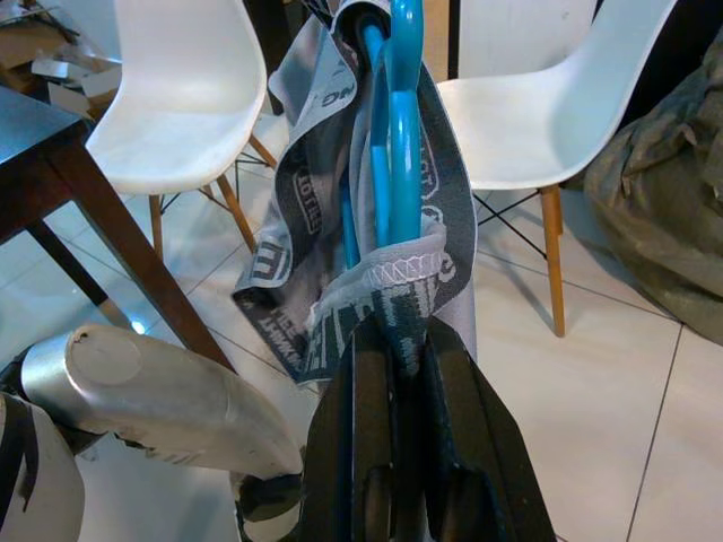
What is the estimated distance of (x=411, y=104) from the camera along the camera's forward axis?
9.1 cm

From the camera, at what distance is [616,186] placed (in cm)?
107.3

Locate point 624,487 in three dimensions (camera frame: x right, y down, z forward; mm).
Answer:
(494, 424, 849)

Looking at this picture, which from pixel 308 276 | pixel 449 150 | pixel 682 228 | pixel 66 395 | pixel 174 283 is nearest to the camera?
pixel 449 150

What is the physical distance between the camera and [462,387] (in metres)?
0.075

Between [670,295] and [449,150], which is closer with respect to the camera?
[449,150]

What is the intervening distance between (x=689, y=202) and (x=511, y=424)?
105.7 centimetres

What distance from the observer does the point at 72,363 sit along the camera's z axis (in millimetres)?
322

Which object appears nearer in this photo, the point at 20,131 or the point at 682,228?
the point at 20,131

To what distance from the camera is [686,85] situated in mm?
944

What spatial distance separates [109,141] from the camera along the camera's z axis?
1059 mm

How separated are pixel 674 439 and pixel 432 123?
3.435ft

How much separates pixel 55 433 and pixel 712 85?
3.754ft

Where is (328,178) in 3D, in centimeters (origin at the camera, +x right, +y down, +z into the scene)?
(-1.2, -2.9, 16.1)

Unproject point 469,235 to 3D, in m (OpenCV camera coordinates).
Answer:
(0.029, -0.007, 0.123)

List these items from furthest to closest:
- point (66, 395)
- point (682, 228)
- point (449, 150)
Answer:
point (682, 228) > point (66, 395) > point (449, 150)

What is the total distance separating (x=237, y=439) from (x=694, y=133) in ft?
3.262

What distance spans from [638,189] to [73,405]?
1.134 metres

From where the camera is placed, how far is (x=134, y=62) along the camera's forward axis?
1126 mm

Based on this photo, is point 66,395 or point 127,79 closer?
point 66,395

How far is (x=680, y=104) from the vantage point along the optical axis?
940 mm

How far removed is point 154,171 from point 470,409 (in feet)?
3.412

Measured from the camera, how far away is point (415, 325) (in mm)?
83
